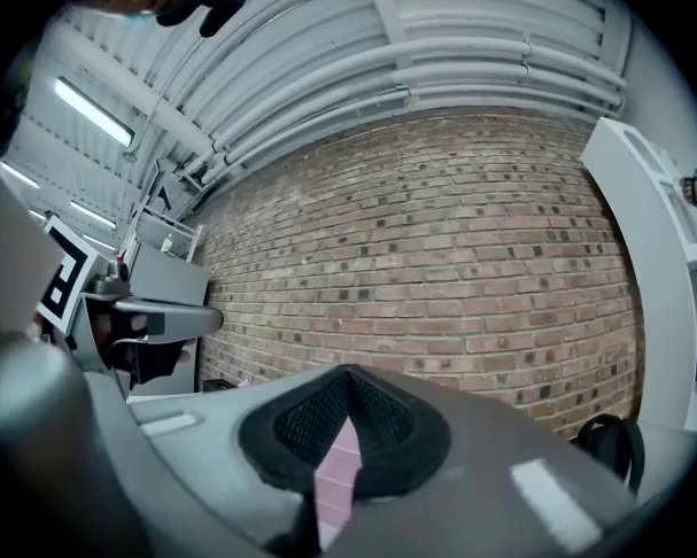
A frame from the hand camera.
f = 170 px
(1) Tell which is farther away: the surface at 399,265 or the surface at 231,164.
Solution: Seen from the camera, of the surface at 399,265 and the surface at 231,164 the further one is the surface at 231,164.
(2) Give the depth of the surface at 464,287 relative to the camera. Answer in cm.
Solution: From where the picture was taken, the surface at 464,287 is about 50.1cm away.
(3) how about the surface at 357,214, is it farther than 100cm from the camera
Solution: No.
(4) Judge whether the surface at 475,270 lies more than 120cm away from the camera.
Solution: No.
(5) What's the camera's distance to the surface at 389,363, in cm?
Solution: The range from the camera to the surface at 389,363 is 52.5cm.
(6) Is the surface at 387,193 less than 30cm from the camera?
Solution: No.
